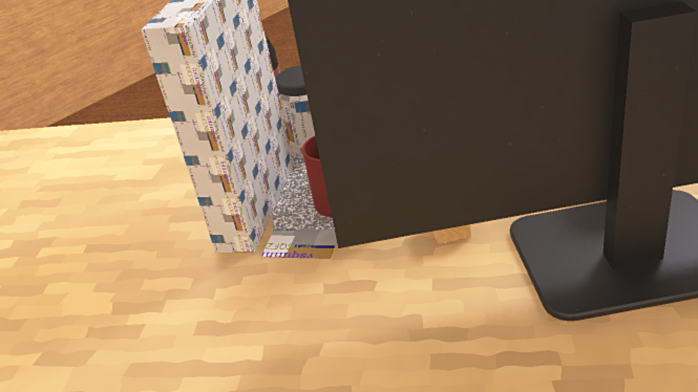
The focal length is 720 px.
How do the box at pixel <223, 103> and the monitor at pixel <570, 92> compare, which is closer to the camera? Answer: The monitor.
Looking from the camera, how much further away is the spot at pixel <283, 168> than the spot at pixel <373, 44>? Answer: 37.2 centimetres.
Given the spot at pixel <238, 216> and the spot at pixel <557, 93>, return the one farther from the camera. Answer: The spot at pixel <238, 216>.
